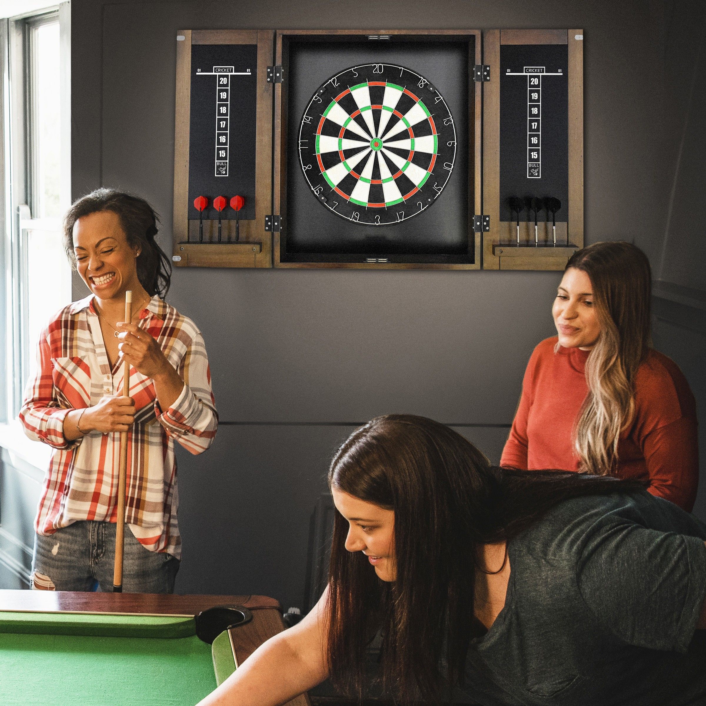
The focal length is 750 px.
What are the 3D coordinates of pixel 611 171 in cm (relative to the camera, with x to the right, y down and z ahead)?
(98, -69, 286)

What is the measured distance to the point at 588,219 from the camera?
9.44ft

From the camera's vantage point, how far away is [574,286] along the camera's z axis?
6.59ft

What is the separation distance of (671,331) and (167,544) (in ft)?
6.28

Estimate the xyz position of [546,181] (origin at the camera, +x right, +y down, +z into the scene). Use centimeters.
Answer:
(74, -65, 285)

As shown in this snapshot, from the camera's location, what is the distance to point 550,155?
2.84m

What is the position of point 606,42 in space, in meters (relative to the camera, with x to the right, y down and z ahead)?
(0.95, -1.17, 2.83)

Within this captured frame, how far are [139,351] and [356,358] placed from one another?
1182 millimetres

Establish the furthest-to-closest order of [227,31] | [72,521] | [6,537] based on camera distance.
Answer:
[6,537] → [227,31] → [72,521]

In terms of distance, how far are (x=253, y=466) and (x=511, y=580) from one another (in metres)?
1.82

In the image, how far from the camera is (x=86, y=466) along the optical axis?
2.01 meters

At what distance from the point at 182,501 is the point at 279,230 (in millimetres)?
1133

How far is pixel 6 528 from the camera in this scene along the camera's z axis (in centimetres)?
353

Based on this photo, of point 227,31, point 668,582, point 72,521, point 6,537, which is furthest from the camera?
point 6,537

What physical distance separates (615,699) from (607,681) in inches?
2.4

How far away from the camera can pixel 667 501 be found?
1.45 metres

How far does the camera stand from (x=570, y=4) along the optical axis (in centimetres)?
284

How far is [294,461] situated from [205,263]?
33.2 inches

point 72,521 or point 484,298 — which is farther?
point 484,298

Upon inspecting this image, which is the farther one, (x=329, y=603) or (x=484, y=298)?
(x=484, y=298)

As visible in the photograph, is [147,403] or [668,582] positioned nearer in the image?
[668,582]

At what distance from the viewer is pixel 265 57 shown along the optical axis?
283 cm

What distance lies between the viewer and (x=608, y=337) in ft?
6.41
